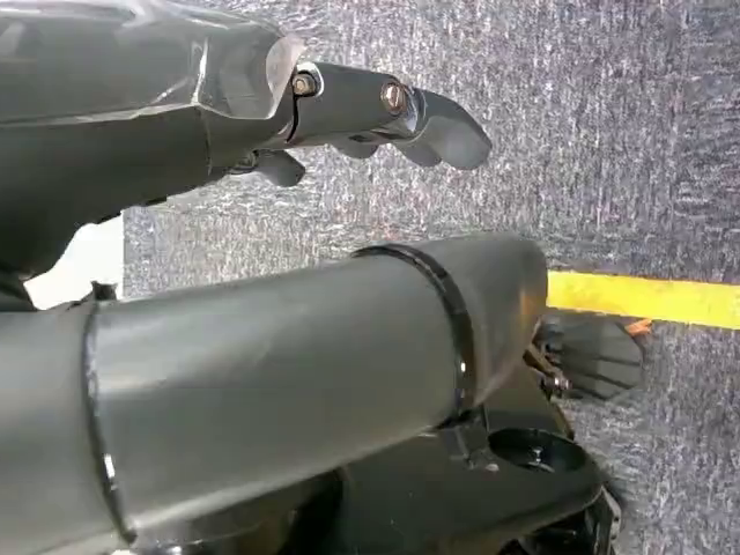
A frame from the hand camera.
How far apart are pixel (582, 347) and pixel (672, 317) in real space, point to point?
Approximately 0.10 m.
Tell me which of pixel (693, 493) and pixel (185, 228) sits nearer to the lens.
Pretty sure it's pixel (693, 493).
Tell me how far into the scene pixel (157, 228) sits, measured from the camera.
Maybe 1.11 m.
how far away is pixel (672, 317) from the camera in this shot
Roughly 0.55 m.
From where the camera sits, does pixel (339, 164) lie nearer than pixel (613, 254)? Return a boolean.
false
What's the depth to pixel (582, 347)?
Depth: 0.60 m.
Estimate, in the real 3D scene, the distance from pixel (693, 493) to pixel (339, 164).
That's roughly 0.63 m.
